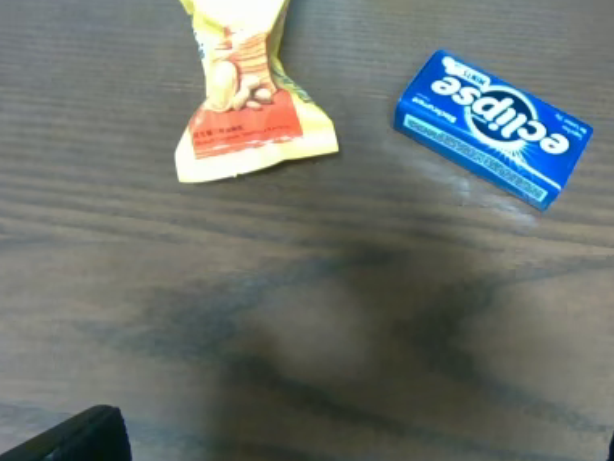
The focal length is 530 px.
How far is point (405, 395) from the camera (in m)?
0.194
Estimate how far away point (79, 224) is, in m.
0.215
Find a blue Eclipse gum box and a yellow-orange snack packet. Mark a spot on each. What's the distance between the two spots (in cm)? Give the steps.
Blue Eclipse gum box: pixel (474, 118), depth ~ 21.6 cm
Yellow-orange snack packet: pixel (258, 126), depth ~ 21.0 cm
Offset in the image plane ~ 8.8 cm
Depth offset = 21.6 - 21.0 = 0.6 cm
Total distance = sqrt(offset in the image plane**2 + depth offset**2) = sqrt(8.8**2 + 0.6**2) = 8.8 cm
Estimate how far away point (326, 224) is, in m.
0.219
